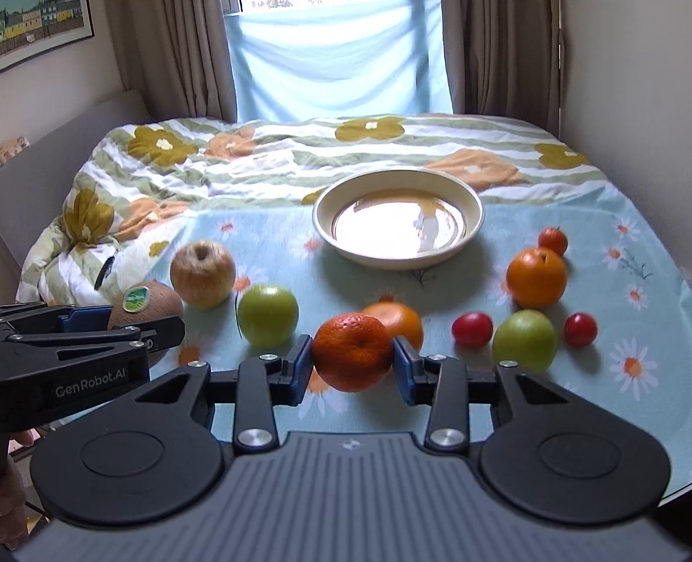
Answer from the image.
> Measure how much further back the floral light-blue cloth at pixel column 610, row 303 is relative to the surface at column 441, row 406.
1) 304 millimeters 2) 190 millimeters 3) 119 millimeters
2) 190 millimeters
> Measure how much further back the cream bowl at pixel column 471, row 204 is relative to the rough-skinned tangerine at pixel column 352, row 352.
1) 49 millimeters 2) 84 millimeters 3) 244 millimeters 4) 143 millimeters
3) 244 millimeters
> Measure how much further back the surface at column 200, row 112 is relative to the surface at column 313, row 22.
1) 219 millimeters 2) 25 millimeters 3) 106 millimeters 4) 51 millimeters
1) 219 millimeters
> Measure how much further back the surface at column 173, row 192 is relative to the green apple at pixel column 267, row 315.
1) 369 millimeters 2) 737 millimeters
2) 737 millimeters
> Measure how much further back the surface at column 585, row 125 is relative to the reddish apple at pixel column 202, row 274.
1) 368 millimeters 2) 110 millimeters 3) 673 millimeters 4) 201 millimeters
3) 673 millimeters
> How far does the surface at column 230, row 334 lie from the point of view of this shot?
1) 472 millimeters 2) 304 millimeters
2) 304 millimeters
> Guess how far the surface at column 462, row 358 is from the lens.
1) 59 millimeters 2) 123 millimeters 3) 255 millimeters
3) 255 millimeters
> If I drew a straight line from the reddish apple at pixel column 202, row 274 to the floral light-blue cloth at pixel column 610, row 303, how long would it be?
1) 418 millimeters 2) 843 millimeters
1) 418 millimeters
